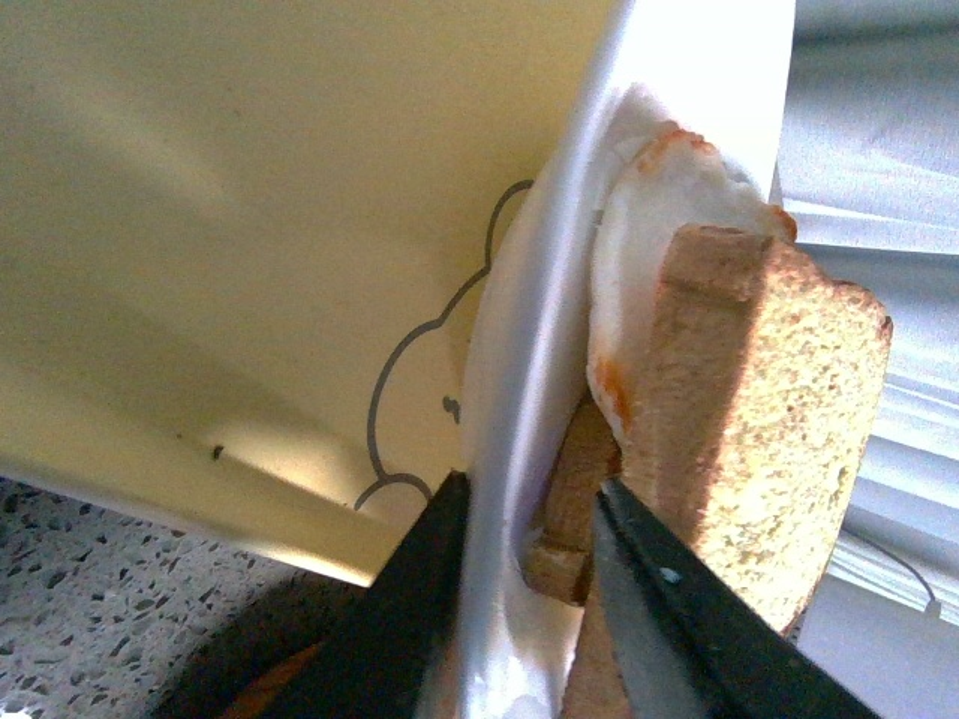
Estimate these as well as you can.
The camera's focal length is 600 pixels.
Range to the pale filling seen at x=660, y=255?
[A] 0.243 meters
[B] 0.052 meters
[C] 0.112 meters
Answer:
[C]
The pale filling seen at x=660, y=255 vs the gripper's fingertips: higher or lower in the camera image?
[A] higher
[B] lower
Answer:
[A]
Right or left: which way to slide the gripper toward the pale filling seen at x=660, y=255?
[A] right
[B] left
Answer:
[A]
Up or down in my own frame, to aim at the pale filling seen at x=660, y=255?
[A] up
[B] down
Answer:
[A]
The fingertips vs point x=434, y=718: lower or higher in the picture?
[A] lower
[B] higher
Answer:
[B]
